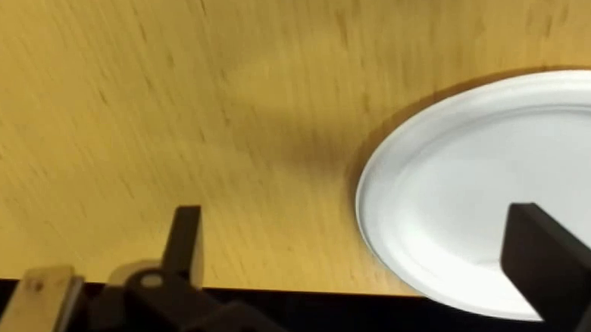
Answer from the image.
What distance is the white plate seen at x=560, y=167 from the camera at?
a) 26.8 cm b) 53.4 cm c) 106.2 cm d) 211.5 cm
a

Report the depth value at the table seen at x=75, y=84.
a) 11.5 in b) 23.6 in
a

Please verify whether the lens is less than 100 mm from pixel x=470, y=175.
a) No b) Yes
a

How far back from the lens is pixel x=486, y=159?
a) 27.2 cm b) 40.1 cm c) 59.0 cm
a

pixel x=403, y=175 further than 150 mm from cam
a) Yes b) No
a

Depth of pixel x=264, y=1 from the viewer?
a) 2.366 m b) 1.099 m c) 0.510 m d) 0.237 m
d

